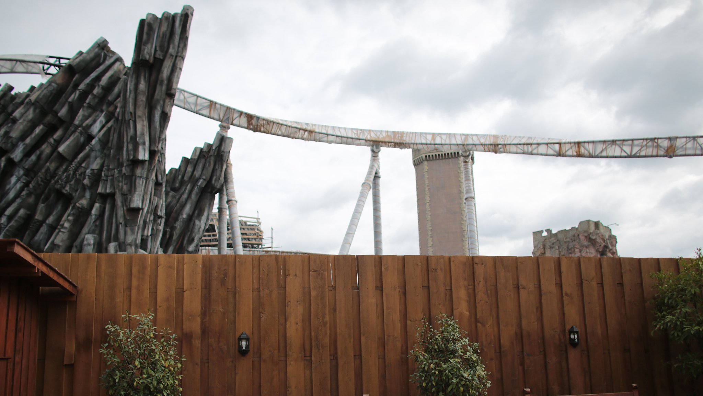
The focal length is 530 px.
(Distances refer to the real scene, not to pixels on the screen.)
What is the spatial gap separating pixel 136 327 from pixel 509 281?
5812mm

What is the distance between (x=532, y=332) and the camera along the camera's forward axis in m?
8.63

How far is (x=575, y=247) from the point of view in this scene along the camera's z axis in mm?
39594

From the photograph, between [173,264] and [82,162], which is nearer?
[173,264]

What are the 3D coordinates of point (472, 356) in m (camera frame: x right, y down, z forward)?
(1.70, 2.23, 7.47)

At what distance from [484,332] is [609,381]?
2.27m

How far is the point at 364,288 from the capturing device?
27.4 ft

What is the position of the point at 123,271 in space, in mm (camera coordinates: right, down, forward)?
(-3360, 1087, 7844)

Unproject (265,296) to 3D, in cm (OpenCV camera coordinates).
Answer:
(-132, 150, 812)

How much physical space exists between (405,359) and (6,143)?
60.4 ft

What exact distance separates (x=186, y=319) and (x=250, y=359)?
1105mm

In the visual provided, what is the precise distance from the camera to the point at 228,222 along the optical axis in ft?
212

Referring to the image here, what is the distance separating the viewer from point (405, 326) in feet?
27.2

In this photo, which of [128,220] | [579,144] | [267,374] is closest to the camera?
[267,374]

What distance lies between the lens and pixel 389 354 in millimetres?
8156

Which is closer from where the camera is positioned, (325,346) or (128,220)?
(325,346)

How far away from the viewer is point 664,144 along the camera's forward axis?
26828 millimetres

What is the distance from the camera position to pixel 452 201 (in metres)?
74.9

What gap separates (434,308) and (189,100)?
22.1m

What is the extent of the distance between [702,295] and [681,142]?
21527 mm

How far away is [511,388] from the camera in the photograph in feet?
27.3

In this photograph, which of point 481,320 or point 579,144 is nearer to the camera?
point 481,320

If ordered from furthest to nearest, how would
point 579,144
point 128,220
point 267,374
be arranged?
point 579,144
point 128,220
point 267,374
